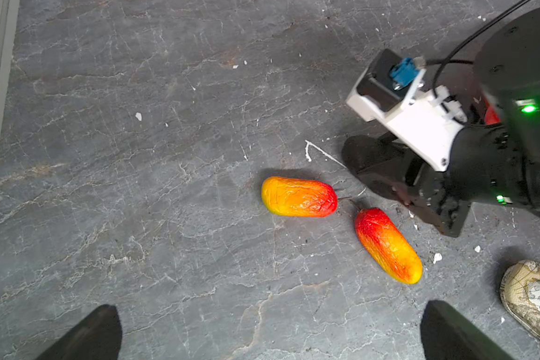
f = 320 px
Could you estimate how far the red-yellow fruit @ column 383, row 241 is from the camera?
13 inches
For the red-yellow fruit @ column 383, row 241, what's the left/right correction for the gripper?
right: 5 inches
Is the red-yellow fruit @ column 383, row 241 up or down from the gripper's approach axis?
down
